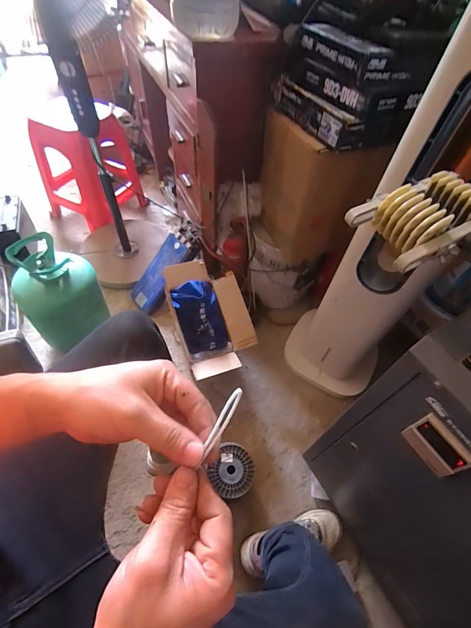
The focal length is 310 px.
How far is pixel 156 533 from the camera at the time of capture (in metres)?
0.202

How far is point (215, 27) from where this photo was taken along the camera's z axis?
69.4 cm

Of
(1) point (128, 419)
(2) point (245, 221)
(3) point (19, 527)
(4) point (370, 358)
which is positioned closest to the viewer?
(1) point (128, 419)

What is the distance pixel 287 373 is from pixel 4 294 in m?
1.079

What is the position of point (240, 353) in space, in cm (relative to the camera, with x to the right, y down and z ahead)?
(1.9, 14.8, 117.0)

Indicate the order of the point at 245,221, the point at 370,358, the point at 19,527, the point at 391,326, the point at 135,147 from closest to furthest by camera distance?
1. the point at 19,527
2. the point at 391,326
3. the point at 370,358
4. the point at 245,221
5. the point at 135,147

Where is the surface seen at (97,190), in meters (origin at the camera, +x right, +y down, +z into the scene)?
(-0.658, -0.589, 1.473)

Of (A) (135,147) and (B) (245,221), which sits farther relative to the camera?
(A) (135,147)

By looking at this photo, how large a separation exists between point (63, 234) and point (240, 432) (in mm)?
1283

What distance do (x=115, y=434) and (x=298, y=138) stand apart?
77.3 centimetres

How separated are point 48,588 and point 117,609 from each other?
0.211 meters

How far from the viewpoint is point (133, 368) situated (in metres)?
0.255

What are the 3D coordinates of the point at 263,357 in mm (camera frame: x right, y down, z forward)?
(109, 166, 1187)

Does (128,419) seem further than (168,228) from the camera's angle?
No

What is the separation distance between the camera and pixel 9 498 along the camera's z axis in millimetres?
376

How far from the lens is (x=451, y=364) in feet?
1.279

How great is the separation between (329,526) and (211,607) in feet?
2.627

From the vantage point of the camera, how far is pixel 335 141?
69.7 cm

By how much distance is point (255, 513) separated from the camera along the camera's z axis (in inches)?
34.13

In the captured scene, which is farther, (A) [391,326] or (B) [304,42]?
(A) [391,326]

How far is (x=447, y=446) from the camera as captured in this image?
1.362 feet

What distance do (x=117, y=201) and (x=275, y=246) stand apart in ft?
2.873

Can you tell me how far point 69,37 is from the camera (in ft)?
2.412
